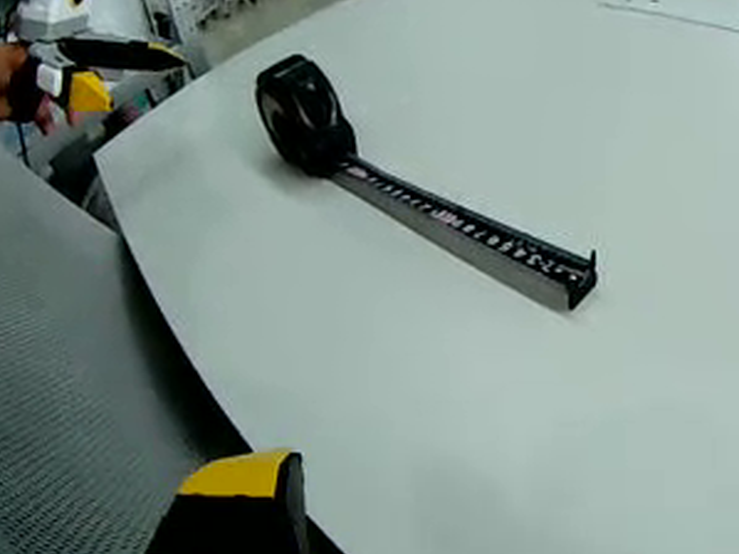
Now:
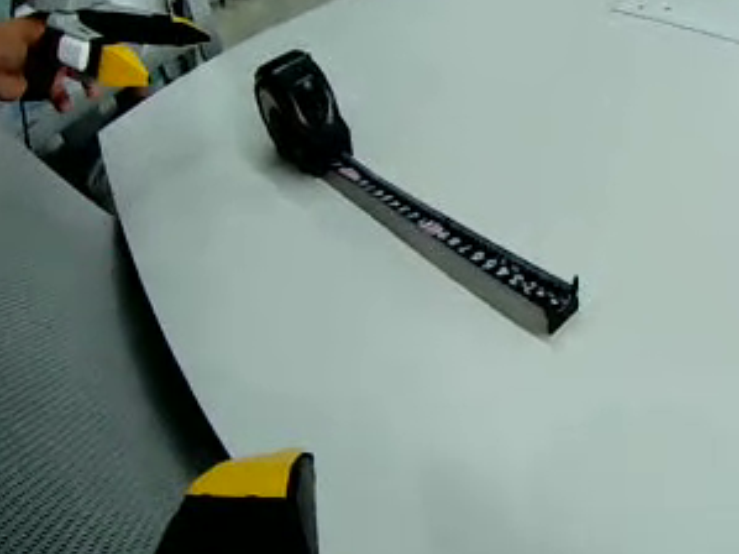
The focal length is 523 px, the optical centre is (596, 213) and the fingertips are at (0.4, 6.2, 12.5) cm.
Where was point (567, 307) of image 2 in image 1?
[586, 282]
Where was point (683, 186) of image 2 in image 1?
[686, 166]
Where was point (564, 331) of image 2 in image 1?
[585, 305]
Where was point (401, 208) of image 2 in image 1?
[412, 201]
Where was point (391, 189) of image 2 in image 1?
[400, 184]
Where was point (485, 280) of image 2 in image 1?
[502, 262]
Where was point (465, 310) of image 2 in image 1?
[481, 293]
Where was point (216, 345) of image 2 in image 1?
[227, 343]
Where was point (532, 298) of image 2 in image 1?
[551, 275]
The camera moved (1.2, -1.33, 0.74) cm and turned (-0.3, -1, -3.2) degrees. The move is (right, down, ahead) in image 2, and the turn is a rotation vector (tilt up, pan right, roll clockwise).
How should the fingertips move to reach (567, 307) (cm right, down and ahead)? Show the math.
Same point in image 1: (586, 282)
Lens distortion: small
With the camera's turn undone = (586, 282) rotated by (0.3, 1, 3.2) degrees = (591, 279)
Shift in y = 279 - 307 = -28 px
Pixels from centre = 279 - 213 = 66 px
Depth = (focal length * move down - pixels from centre * move ahead) / shift = (523 * (-1.33) - 66 * 0.74) / (-28) = (-695.59 - 48.84) / (-28) = -744.43 / (-28) = 26.6 cm
Right of the camera = (x - centre x) * depth / focal length = (567 - 596) * 26.6 / 523 = -1.5 cm
Down from the camera = (y - centre y) * depth / focal length = (307 - 213) * 26.6 / 523 = 4.8 cm
Offset = (right, down, depth) - fingertips = (-1.5, 4.8, 26.6) - (0.4, 6.2, 12.5) = (-1.9, -1.4, 14.1) cm
Between the fingers? no
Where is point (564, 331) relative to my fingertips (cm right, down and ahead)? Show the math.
Same point in image 1: (585, 305)
Lens distortion: small
With the camera's turn undone = (585, 305) rotated by (0.3, 1, 3.2) degrees = (589, 302)
Shift in y = 302 - 331 = -29 px
Pixels from centre = 302 - 213 = 89 px
Depth = (focal length * move down - pixels from centre * move ahead) / shift = (523 * (-1.33) - 89 * 0.74) / (-29) = (-695.59 - 65.86) / (-29) = -761.45 / (-29) = 26.3 cm
Right of the camera = (x - centre x) * depth / focal length = (564 - 596) * 26.3 / 523 = -1.6 cm
Down from the camera = (y - centre y) * depth / focal length = (331 - 213) * 26.3 / 523 = 5.9 cm
Offset = (right, down, depth) - fingertips = (-1.6, 5.9, 26.3) - (0.4, 6.2, 12.5) = (-2.0, -0.3, 13.8) cm
Between the fingers? no
